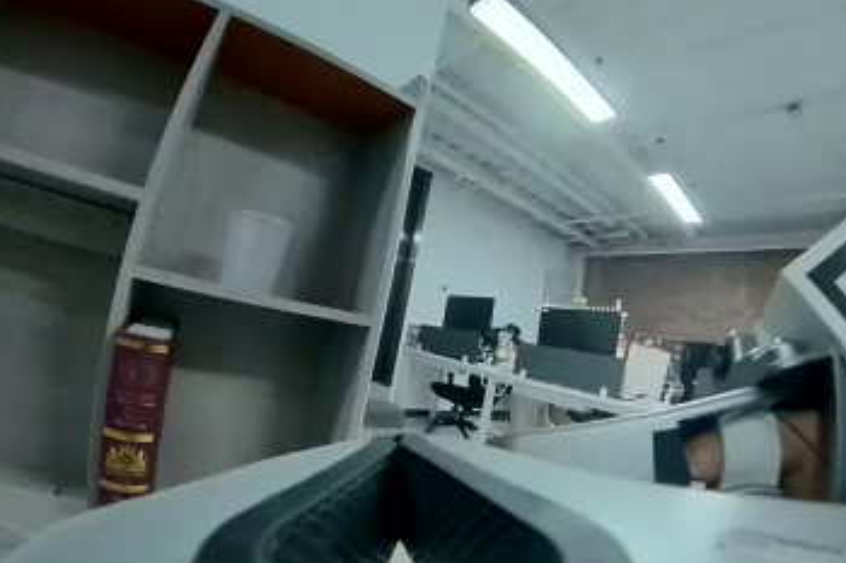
Operator: Width of the cup please. [inches]
Robot: Around 2.4 inches, I'd say.
Operator: So how far away from us is the cup in this picture in inches?
Robot: About 13.7 inches from the camera.
